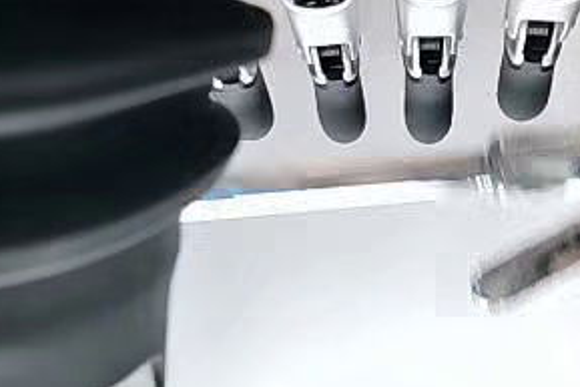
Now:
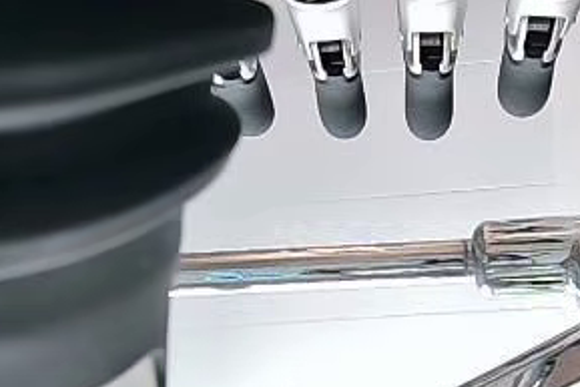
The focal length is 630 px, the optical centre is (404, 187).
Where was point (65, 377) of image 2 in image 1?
on the gripper
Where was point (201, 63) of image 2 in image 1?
on the gripper
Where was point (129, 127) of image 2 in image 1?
on the gripper
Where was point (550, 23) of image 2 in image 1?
on the gripper
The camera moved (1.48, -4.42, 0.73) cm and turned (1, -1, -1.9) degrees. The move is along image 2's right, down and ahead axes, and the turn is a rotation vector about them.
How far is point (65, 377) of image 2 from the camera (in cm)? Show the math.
In image 1: it moves with the camera, so can't triangulate
Depth by eye ≈ 6.5 cm
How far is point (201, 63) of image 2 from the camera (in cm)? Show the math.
In image 1: it moves with the camera, so can't triangulate
Depth by eye ≈ 6.3 cm
